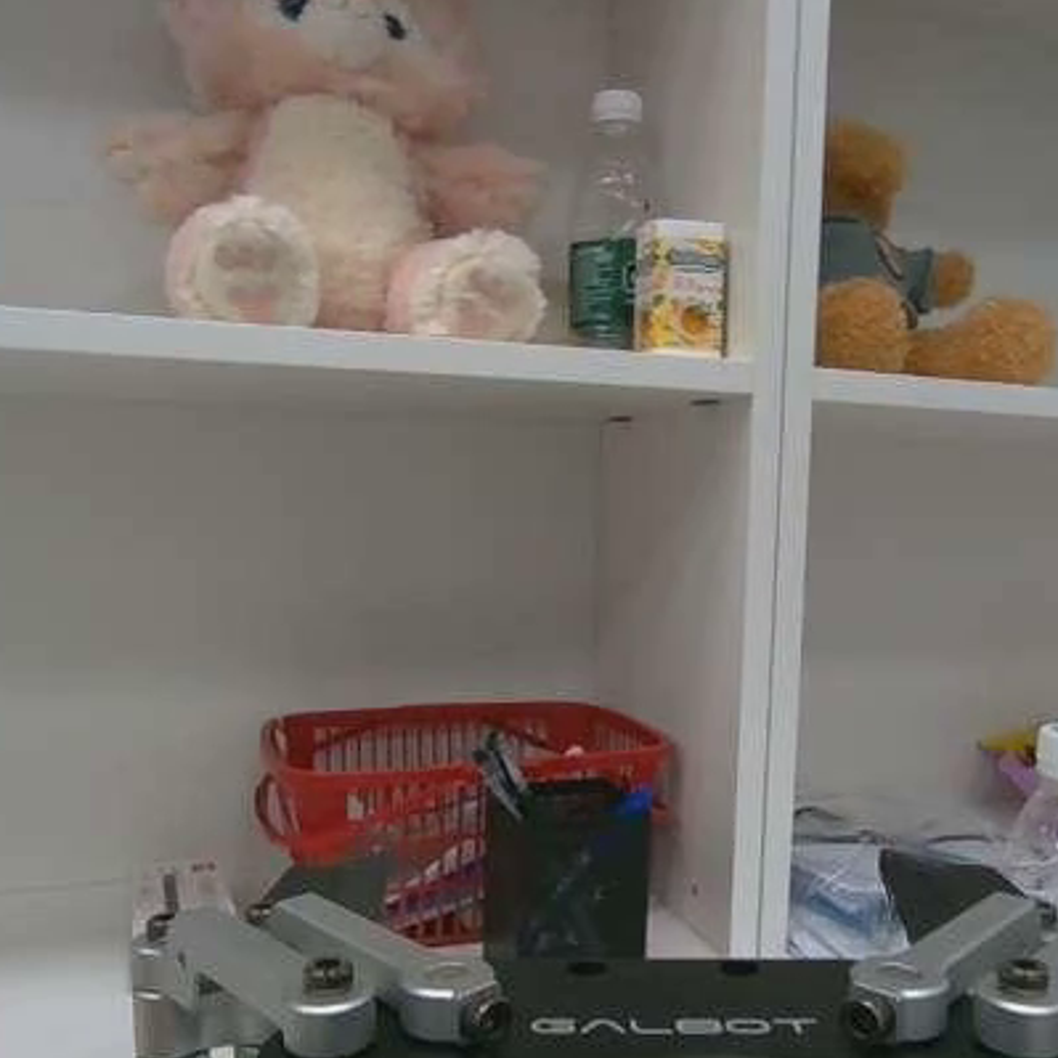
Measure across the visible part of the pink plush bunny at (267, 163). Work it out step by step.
Physical size ≈ 23.6 cm
Opposite edges: (112, 163), (529, 163)
Size in the image = 529 − 112 = 417 px
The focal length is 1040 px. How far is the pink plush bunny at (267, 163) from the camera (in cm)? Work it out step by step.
Depth = focal length × physical size ÷ size in the image = 1040 × 23.6 ÷ 417 = 58.9 cm
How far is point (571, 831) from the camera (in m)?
0.532
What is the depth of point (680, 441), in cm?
66.2
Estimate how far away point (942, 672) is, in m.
0.934
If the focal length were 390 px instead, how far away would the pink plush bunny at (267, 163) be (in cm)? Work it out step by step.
Depth = focal length × physical size ÷ size in the image = 390 × 23.6 ÷ 417 = 22.1 cm
